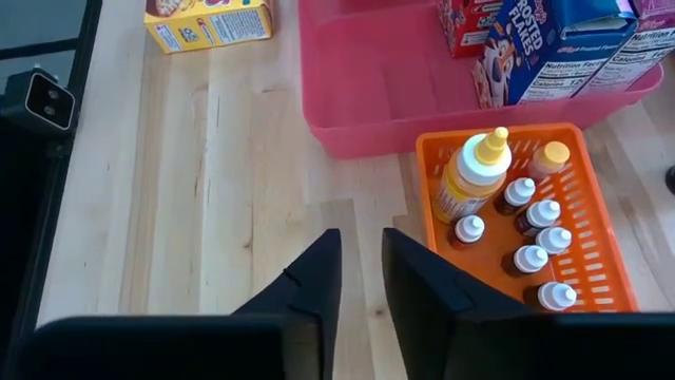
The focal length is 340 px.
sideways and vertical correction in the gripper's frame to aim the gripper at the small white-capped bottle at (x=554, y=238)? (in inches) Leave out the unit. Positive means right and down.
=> +5.2, +2.1
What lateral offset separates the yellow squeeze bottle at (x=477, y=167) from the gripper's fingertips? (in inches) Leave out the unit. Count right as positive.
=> +2.7
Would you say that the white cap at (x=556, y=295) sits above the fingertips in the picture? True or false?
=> False.
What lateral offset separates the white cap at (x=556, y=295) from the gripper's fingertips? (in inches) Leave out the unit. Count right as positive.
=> +5.1
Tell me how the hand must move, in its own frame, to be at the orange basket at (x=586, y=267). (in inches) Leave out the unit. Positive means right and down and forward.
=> +6.1, +2.8, +3.7
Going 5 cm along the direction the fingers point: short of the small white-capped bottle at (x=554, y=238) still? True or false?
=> True.
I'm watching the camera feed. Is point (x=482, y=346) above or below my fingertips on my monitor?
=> Below.
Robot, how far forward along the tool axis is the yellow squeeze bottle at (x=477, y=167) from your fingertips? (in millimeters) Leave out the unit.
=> 86
